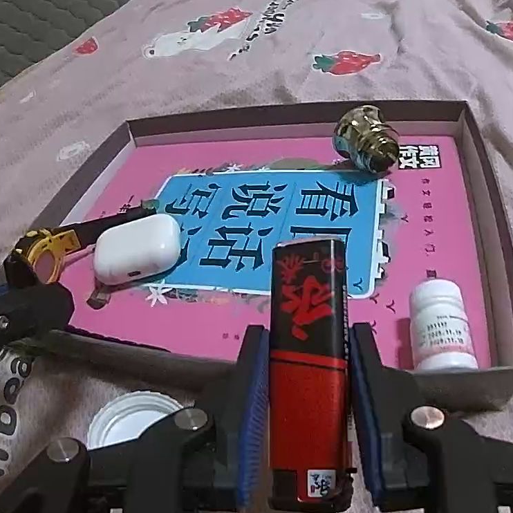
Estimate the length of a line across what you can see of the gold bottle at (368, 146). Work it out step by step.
Actual size ≈ 4.8 cm
Edges: (345, 114), (387, 171)
Size in pixels = √((387 - 345)² + (171 - 114)²) = 71 px
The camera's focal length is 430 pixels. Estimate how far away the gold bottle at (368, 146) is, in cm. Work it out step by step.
Distance from the camera = focal length · actual size / size in pixels = 430 · 4.8 / 71 = 29.1 cm
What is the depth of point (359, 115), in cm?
28.3
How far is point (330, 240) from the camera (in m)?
0.12
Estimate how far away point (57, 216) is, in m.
0.28
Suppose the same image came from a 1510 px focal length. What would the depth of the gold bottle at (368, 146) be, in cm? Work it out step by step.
Distance from the camera = focal length · actual size / size in pixels = 1510 · 4.8 / 71 = 102.1 cm
